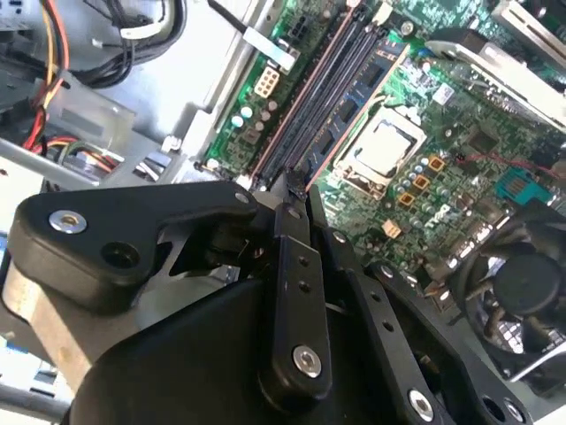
(1) Is pixel x=418, y=201 more than 20 centimeters from where the picture was taken?
Solution: Yep.
(2) Distance of pixel x=531, y=80 from the lens?
Solution: 19.1 centimeters.
(3) How far from the camera would you say pixel x=92, y=126 is?
Solution: 22.6 centimeters.
(4) Which of pixel x=244, y=164 and pixel x=57, y=280 is at the greater distance from the camera?
Solution: Pixel x=244, y=164.
(5) i need the depth for pixel x=321, y=278
Solution: 9.1 centimeters.
